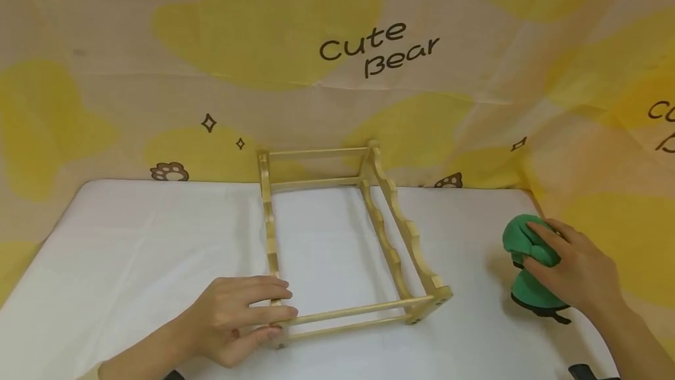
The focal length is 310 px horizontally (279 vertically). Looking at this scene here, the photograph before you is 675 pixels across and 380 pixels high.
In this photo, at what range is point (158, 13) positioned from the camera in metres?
0.388

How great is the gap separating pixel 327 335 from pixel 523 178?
605 mm

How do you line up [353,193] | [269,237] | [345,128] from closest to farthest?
[269,237]
[345,128]
[353,193]

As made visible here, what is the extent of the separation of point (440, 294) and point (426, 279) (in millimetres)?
33

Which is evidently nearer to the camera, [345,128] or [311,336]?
[311,336]

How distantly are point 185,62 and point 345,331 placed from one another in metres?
0.512

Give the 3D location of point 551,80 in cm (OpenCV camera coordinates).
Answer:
(38.1, -21.8, 55.6)

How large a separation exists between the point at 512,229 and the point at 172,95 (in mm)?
597

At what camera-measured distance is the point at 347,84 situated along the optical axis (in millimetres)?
507

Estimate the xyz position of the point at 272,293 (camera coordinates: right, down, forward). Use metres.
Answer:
(-0.079, 0.139, 0.382)

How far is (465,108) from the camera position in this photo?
556 mm

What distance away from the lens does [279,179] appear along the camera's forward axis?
707mm

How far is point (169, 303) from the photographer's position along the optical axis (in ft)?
1.625

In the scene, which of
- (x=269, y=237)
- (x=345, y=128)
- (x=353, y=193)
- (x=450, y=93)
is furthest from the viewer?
(x=353, y=193)

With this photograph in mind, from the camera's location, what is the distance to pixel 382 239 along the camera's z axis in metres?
0.606

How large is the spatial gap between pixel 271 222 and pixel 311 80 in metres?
0.259

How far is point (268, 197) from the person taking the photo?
499mm

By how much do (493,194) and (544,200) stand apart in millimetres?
99

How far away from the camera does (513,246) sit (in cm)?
50.0

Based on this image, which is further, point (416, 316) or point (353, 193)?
point (353, 193)

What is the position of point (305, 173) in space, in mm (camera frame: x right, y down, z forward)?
(-72, -41, 701)

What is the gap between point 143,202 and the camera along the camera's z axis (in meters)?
0.625
